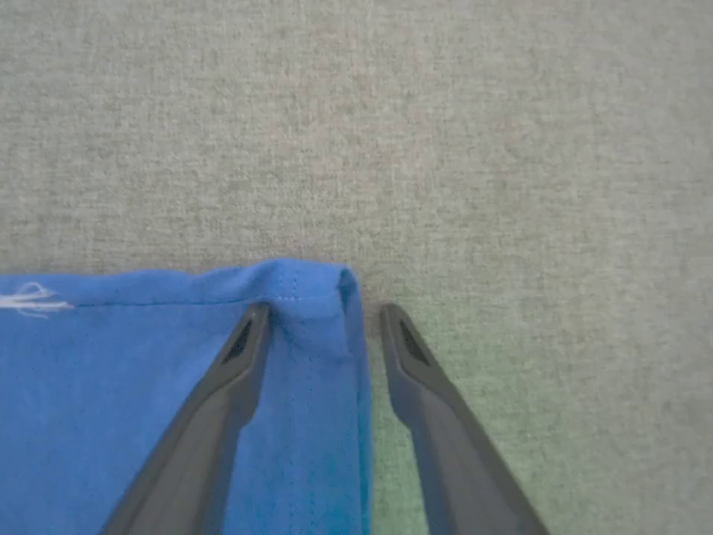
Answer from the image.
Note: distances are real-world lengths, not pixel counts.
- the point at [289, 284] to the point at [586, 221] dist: 10 centimetres
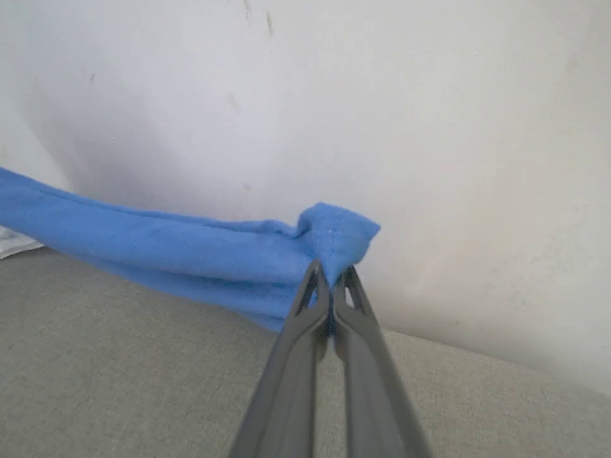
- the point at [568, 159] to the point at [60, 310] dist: 41 centimetres
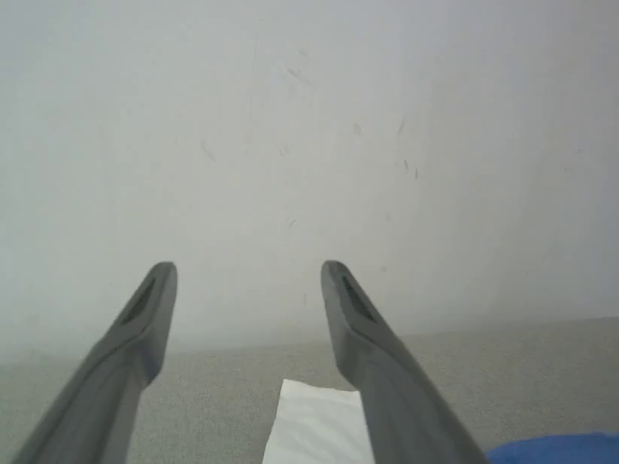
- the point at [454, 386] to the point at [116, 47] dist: 51 centimetres
